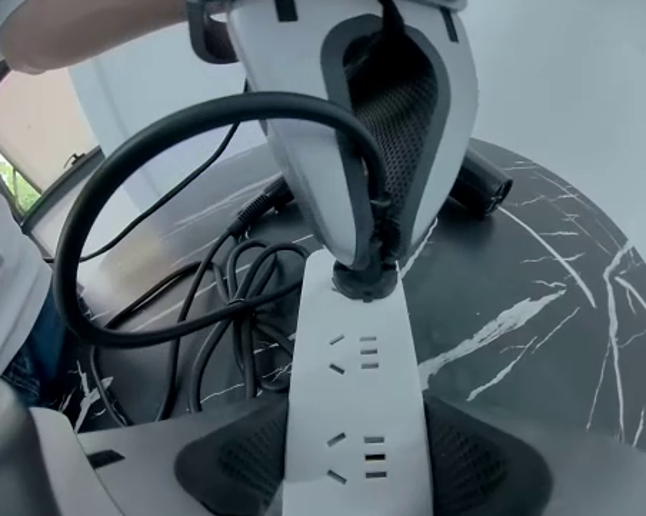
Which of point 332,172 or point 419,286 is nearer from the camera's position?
point 332,172

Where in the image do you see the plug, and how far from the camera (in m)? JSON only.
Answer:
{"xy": [366, 275], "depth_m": 0.098}

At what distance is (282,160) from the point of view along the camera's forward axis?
0.250 ft

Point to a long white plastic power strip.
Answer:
(355, 490)

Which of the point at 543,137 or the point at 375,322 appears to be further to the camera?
the point at 543,137

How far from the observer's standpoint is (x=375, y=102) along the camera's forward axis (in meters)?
0.094

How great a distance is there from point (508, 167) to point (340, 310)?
0.358m

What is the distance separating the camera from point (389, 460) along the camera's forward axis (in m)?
0.054

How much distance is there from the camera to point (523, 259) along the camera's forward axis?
13.2cm

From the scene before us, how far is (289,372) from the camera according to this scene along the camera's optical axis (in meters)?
0.113

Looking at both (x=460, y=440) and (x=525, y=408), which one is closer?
(x=460, y=440)

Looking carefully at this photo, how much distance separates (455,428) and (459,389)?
0.049m

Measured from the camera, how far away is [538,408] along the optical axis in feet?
0.203

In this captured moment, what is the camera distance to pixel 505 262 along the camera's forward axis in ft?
0.441

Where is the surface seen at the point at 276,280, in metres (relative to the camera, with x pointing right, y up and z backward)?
(-0.036, -0.017, -0.166)

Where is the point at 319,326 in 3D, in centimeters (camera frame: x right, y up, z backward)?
(-0.2, -3.5, -10.7)

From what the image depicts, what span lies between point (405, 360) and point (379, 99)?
0.125 metres

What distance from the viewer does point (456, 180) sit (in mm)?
171

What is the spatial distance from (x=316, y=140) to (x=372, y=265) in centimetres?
5.5
